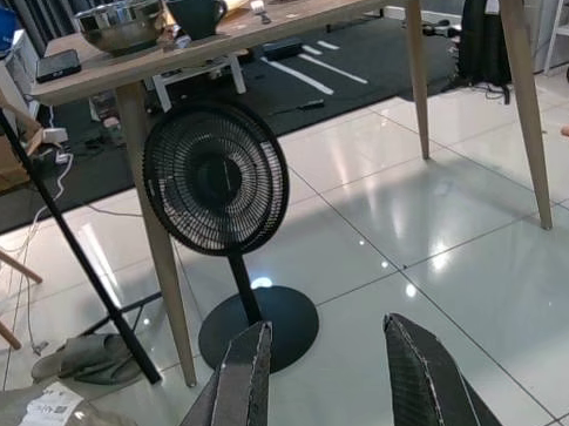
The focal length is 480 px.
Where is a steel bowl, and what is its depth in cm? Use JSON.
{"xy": [128, 26], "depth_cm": 79.0}
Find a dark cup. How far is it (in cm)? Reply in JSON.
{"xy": [198, 12], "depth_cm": 77.1}
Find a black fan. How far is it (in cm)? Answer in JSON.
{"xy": [214, 167], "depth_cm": 91.6}
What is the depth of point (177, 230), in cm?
89.3
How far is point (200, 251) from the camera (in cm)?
91.8
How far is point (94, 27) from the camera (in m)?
0.79
